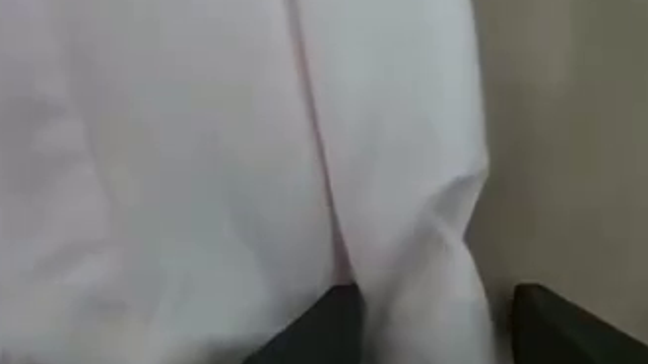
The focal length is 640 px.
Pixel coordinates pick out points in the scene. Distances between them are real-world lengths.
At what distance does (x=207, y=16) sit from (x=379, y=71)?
0.027 meters

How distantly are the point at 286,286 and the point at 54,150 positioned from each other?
4.2 centimetres

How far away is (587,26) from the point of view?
0.101 meters

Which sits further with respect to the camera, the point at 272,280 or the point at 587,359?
the point at 272,280

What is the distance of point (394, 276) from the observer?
102 mm

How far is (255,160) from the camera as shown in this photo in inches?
3.98

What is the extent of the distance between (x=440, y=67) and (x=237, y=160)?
0.035m

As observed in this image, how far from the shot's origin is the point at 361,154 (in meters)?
0.101

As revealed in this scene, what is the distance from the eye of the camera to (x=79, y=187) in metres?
0.102

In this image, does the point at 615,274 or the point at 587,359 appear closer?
the point at 587,359

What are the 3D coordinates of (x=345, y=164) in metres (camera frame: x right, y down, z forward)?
(0.004, -0.003, 0.101)

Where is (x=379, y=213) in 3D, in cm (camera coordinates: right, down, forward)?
(0.9, 0.5, 10.2)

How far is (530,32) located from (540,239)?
0.112 feet

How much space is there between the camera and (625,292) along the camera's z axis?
104 millimetres

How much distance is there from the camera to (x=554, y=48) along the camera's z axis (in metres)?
0.101

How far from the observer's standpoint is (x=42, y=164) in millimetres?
102

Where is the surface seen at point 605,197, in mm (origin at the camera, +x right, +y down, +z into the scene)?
(47, 3, 103)

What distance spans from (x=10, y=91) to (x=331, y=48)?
0.158 ft

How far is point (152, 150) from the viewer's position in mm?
100

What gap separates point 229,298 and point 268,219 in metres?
0.015
